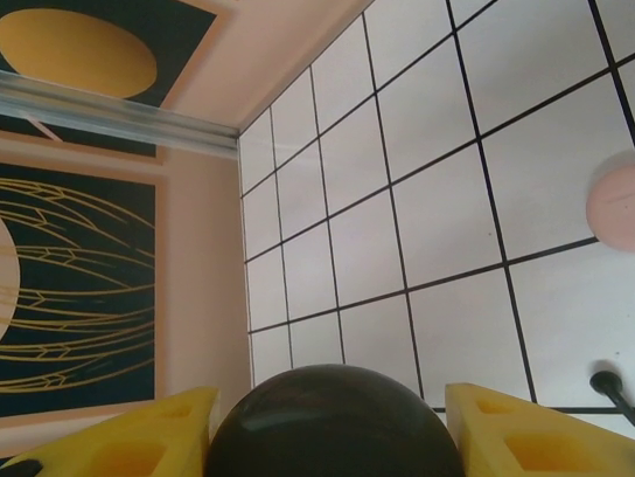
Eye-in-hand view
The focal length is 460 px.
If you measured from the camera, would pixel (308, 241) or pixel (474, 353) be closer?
pixel (474, 353)
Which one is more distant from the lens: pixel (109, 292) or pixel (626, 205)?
pixel (109, 292)
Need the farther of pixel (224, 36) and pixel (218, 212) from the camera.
pixel (218, 212)
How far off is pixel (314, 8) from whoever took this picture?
0.529 meters
